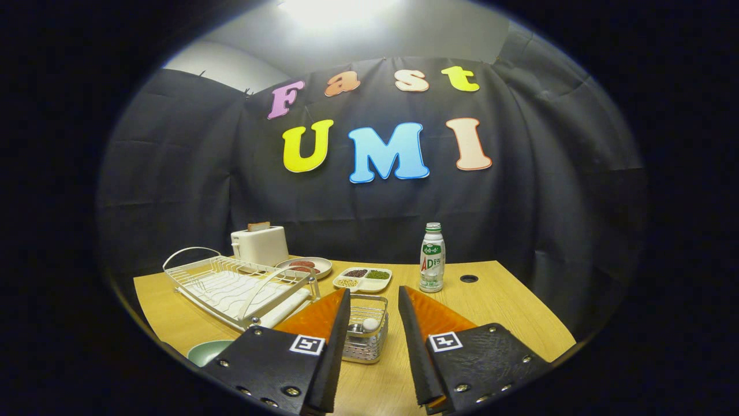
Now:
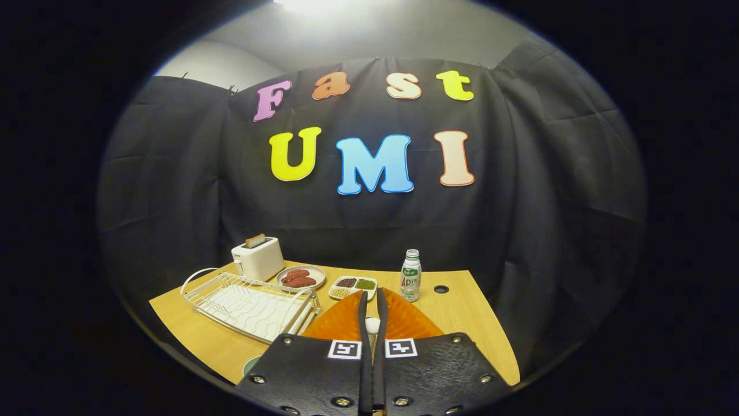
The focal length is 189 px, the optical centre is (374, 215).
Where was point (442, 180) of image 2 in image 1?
[458, 165]
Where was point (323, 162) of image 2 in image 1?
[335, 152]
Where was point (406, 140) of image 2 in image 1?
[418, 127]
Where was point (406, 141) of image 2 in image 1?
[418, 128]
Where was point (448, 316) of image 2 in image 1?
[483, 305]
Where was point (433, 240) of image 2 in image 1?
[454, 229]
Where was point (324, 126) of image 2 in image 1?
[336, 118]
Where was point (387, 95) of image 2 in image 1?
[396, 89]
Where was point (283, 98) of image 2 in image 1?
[297, 97]
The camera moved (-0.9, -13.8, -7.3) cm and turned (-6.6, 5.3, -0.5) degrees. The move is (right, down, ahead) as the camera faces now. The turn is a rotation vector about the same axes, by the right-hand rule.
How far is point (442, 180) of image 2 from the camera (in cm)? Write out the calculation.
Same point in image 1: (458, 165)
Lens distortion: too large to triangulate
Estimated depth ≈ 74.7 cm
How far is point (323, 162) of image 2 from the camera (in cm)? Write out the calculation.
Same point in image 1: (335, 152)
Lens distortion: too large to triangulate
Estimated depth ≈ 79.0 cm
